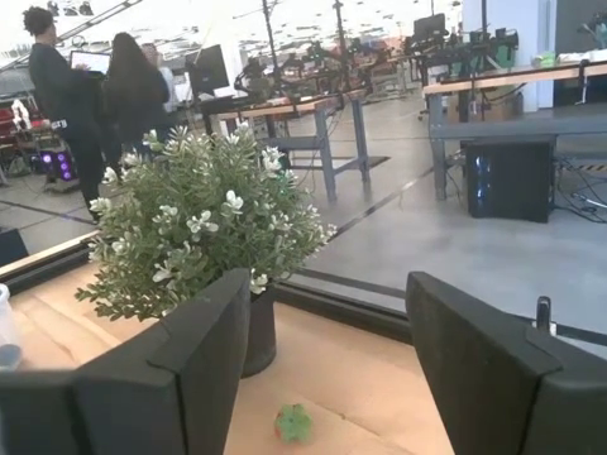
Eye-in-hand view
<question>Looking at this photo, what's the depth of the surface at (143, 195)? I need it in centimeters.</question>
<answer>~30.4 centimeters</answer>
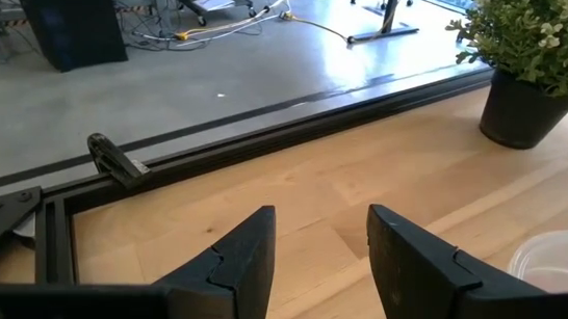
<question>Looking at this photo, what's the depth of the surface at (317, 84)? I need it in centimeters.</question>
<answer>~224.8 centimeters</answer>
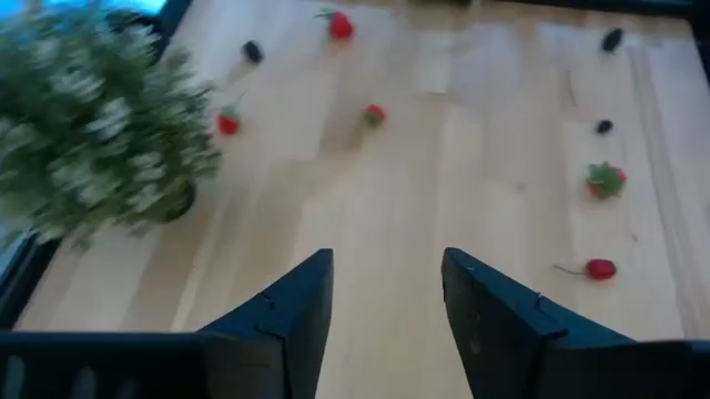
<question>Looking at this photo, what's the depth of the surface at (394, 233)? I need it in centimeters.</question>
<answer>~37.8 centimeters</answer>
